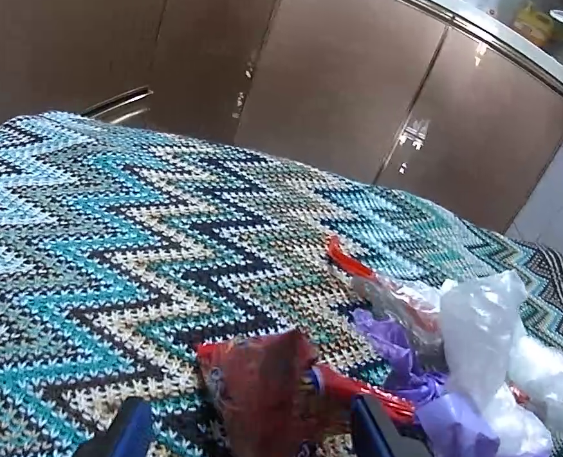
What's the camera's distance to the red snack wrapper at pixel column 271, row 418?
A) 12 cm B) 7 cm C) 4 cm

A) 12 cm

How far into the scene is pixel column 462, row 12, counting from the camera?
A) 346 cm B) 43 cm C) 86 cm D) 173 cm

C) 86 cm

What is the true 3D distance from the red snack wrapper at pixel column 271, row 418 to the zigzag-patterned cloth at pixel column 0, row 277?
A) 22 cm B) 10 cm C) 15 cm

C) 15 cm

